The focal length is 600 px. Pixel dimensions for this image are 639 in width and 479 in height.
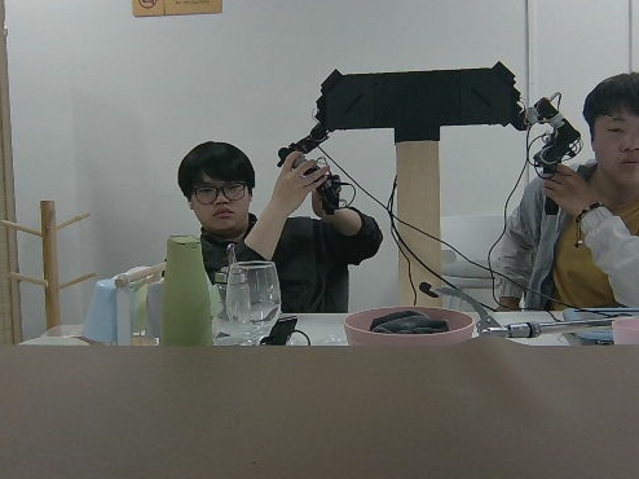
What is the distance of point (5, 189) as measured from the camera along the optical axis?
1.899 m

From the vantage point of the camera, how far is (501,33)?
8.177 feet

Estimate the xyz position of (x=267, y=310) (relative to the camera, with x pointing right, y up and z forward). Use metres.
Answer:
(-0.073, -0.099, 0.849)

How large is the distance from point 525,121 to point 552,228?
0.430m

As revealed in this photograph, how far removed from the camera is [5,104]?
189.7 cm

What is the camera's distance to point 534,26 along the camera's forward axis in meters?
2.474

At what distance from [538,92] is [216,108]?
4.533 feet

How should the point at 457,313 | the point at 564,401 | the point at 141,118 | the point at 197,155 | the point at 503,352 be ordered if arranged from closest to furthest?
the point at 564,401, the point at 503,352, the point at 457,313, the point at 197,155, the point at 141,118

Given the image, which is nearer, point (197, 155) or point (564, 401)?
point (564, 401)

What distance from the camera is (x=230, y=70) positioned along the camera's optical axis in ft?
8.594

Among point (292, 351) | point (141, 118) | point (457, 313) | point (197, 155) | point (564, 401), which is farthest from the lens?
point (141, 118)

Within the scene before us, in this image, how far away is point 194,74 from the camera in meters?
2.635

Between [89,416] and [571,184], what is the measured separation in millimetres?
1216

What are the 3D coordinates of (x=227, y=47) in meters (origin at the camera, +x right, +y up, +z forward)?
(-0.403, 0.838, 2.614)

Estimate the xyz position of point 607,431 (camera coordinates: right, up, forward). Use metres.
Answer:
(0.224, -0.150, 0.466)

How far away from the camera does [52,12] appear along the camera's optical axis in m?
2.679

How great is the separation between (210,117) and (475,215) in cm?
122.8

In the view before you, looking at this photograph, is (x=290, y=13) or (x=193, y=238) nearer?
(x=193, y=238)

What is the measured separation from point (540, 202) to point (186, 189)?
97.4 centimetres

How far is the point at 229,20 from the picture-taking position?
260.3cm

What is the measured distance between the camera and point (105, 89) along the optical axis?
2676mm

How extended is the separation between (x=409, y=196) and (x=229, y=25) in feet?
5.433

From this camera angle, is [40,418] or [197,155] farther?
[197,155]
